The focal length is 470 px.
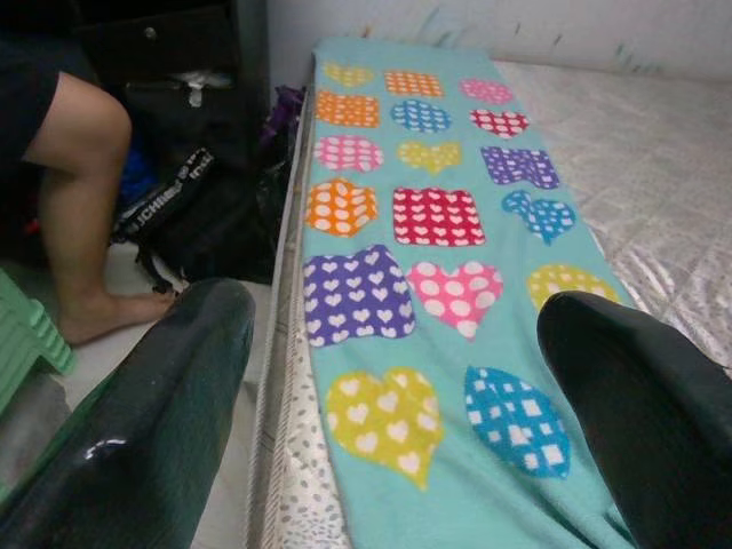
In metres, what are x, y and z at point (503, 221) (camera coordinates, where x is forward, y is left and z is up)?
(0.725, -0.209, 0.079)

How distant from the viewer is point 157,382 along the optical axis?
0.06 meters

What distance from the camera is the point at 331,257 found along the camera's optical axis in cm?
61.0

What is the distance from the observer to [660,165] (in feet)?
3.11

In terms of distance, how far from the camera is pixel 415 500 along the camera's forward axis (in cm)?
40.1

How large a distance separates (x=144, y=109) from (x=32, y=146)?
1.241 ft

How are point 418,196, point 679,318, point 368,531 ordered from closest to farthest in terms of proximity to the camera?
point 368,531 < point 679,318 < point 418,196

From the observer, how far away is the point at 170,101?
99.7 cm

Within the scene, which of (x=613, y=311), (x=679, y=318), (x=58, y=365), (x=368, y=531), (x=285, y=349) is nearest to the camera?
(x=613, y=311)

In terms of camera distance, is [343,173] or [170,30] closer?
[343,173]

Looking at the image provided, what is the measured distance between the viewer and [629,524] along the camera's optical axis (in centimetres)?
7.2

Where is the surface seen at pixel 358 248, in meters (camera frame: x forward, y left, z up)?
(0.626, 0.016, 0.031)

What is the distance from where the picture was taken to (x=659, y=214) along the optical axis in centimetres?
80.9

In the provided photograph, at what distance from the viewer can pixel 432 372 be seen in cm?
49.2

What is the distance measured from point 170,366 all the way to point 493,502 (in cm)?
41.1

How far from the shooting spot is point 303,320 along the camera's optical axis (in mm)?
541

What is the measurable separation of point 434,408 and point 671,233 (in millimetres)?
574

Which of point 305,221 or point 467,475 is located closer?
point 467,475

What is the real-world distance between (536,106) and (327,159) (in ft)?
1.93

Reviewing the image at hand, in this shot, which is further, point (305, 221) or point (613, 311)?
point (305, 221)

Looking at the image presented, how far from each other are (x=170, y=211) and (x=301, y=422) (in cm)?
79.2

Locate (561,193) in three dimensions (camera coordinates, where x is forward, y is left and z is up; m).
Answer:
(0.812, -0.334, 0.137)

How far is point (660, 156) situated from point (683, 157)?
5.5 centimetres
